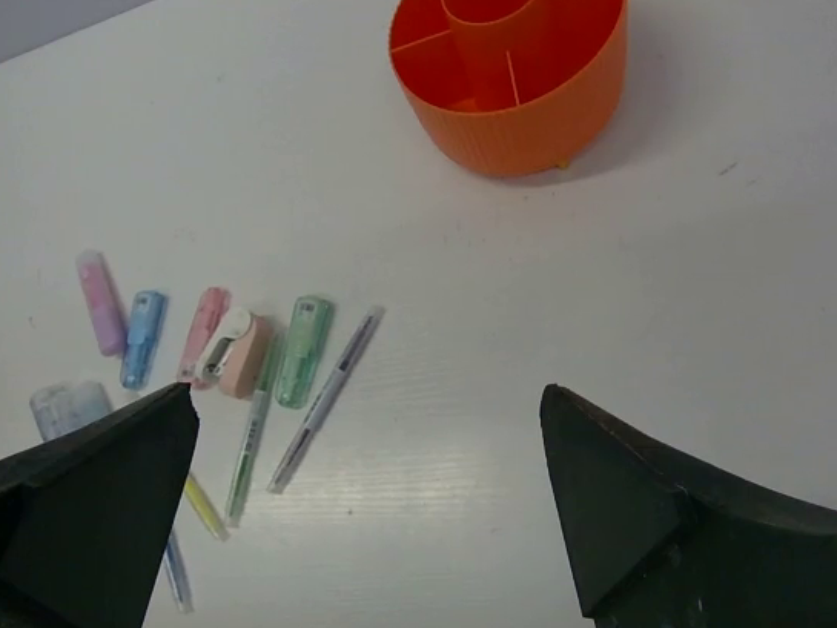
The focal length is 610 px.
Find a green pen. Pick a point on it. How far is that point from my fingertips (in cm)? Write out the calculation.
Where the fingertips would meet: at (366, 400), depth ≈ 14.9 cm
Green pen: at (264, 381), depth ≈ 45.6 cm
Ahead = object depth − fingertip depth = 45.6 − 14.9 = 30.7 cm
Right of the fingertips ≈ -8.8 cm
Down from the fingertips ≈ 2.5 cm
Distance = √(ahead² + right² + down²) = √(30.7² + (-8.8)² + 2.5²) = 32.0 cm
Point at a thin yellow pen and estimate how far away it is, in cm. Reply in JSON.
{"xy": [197, 496], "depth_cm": 44.8}
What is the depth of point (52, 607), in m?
0.088
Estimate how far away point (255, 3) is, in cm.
60.0
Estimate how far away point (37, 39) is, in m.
0.709
